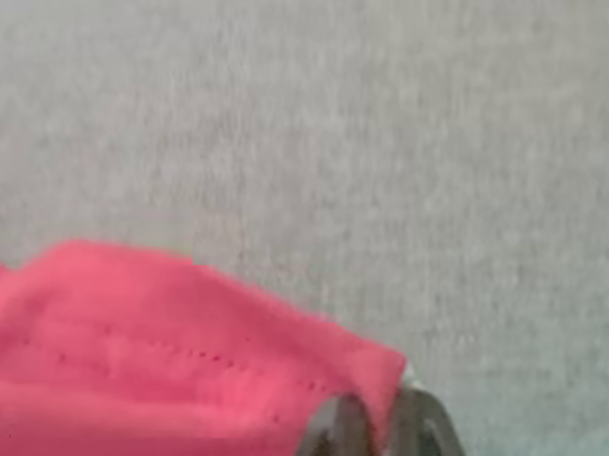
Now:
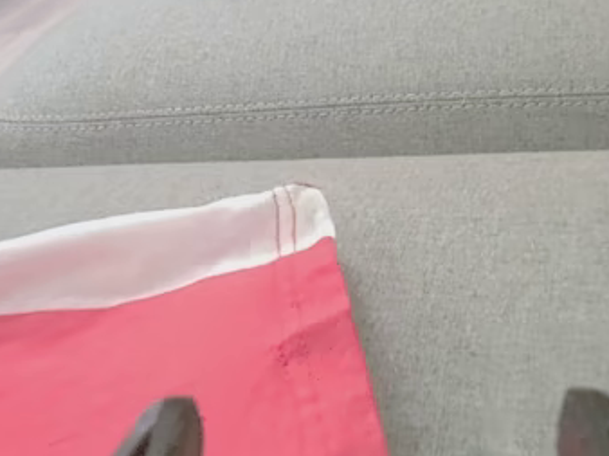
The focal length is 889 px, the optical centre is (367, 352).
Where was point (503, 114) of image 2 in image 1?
out of view
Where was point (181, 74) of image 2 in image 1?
out of view
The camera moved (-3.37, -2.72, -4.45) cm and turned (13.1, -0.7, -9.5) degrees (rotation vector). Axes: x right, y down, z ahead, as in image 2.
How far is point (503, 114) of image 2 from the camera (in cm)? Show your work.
Same point in image 1: out of view, so can't triangulate
Depth by eye ≈ 49.8 cm
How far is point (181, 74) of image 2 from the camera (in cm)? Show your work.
Same point in image 1: out of view, so can't triangulate
Depth by eye ≈ 55.4 cm
